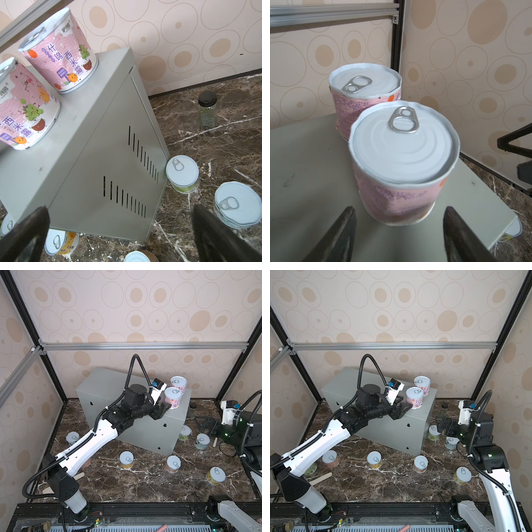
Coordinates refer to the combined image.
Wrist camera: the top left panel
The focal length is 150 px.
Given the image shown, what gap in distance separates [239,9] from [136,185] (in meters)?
0.506

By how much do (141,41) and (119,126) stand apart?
41.7 cm

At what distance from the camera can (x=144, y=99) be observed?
0.241m

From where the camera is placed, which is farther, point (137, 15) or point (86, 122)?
point (137, 15)

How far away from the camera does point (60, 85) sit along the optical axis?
0.591 ft

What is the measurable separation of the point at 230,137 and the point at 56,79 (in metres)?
0.454

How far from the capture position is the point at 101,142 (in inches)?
6.83

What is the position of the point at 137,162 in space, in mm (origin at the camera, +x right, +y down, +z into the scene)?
(11, 51, 261)

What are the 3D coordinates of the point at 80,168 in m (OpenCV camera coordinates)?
(-0.054, 0.037, 0.152)

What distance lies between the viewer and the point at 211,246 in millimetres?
79

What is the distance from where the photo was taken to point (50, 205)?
0.130m

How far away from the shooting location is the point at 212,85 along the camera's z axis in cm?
54.8

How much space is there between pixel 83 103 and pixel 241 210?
1.108ft

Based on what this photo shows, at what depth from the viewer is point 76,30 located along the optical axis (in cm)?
16.1

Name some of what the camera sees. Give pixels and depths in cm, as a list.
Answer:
- green can (182, 174): 36.7 cm
- teal can (238, 204): 30.0 cm
- jar (207, 108): 40.6 cm

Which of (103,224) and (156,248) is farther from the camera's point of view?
(156,248)

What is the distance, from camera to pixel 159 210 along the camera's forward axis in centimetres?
39.9

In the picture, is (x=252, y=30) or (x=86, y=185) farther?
(x=252, y=30)
